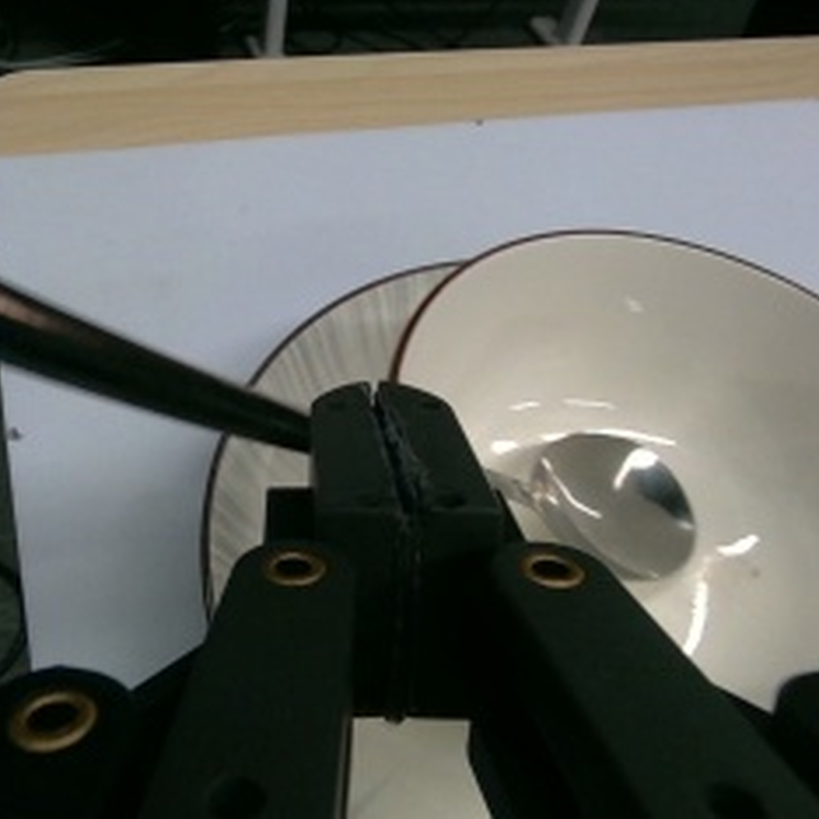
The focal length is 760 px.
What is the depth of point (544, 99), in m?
0.386
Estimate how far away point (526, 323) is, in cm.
16.6
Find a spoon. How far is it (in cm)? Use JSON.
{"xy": [603, 495], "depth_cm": 17.1}
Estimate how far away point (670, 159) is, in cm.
33.0
